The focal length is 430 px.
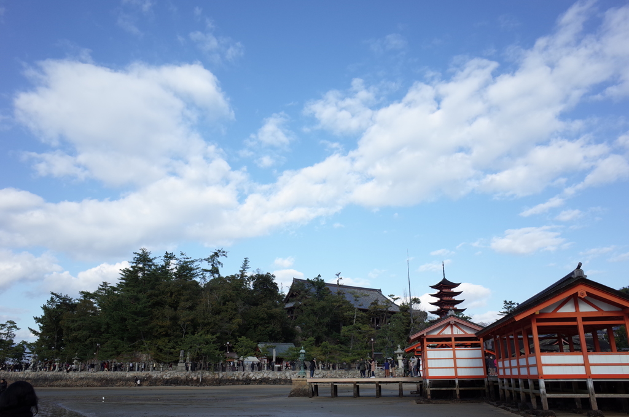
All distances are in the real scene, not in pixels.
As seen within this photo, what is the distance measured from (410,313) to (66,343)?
1621 inches

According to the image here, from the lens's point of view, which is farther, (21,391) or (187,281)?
(187,281)

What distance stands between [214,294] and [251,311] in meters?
5.10

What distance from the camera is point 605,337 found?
2353cm

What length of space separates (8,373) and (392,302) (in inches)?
1924

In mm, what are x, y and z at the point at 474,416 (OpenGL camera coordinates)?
(5288, -6851, -14180)

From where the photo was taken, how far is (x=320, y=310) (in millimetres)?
50781

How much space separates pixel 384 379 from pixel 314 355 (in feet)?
65.7

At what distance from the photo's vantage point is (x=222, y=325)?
44375 millimetres

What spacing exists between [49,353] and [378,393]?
4133cm

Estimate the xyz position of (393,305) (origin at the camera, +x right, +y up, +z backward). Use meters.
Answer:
(11.31, -13.87, -61.50)

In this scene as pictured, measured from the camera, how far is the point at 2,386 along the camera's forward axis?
2103 cm

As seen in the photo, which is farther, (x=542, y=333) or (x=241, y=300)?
(x=241, y=300)

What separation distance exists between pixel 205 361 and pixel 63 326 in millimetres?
19263

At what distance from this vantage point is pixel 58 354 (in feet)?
158

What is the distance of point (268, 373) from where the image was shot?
41344mm

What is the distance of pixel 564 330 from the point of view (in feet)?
52.3

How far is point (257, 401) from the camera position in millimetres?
22609

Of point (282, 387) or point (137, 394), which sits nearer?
point (137, 394)

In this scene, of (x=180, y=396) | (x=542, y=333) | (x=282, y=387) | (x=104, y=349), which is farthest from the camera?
(x=104, y=349)

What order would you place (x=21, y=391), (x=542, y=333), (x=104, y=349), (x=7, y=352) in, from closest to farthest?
1. (x=21, y=391)
2. (x=542, y=333)
3. (x=104, y=349)
4. (x=7, y=352)

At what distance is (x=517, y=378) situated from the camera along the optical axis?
1594cm

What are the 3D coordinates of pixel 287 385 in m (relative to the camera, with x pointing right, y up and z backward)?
(-2.41, -16.00, -38.75)
